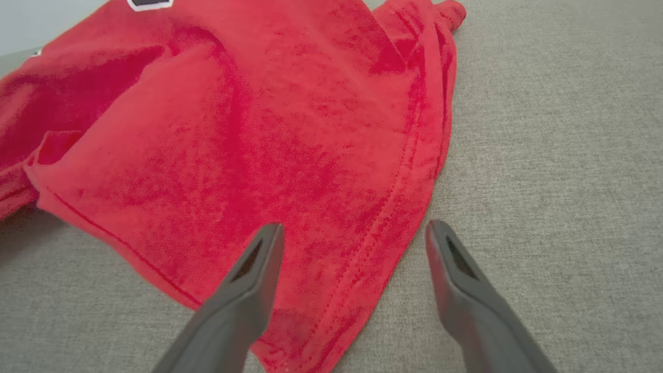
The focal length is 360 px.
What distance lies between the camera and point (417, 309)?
131mm

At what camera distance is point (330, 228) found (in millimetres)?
143

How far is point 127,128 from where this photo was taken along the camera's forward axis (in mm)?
143

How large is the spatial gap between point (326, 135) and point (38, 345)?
157mm

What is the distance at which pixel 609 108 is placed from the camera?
0.17 meters

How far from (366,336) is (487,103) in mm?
143

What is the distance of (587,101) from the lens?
182mm

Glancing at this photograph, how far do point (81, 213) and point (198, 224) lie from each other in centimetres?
3.7

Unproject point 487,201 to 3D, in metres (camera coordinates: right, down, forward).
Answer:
(0.070, 0.006, 0.154)

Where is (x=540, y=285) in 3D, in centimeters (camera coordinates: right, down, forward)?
(8.0, 3.8, 12.6)

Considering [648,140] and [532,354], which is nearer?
[532,354]

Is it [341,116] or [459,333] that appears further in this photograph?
[341,116]

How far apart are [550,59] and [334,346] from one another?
0.21 metres

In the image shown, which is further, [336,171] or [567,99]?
[567,99]

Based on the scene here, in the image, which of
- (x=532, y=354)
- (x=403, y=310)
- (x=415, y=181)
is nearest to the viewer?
(x=532, y=354)

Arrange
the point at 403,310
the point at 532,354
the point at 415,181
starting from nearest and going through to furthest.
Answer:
the point at 532,354
the point at 403,310
the point at 415,181

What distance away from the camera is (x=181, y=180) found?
0.14 meters

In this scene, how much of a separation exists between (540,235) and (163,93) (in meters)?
0.16

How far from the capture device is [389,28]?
243 millimetres

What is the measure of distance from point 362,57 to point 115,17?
0.422ft

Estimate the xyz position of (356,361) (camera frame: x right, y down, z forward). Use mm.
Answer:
(9, 64, 125)

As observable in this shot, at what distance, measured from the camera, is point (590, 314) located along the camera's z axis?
4.56 inches

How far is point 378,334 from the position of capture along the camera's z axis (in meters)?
0.13
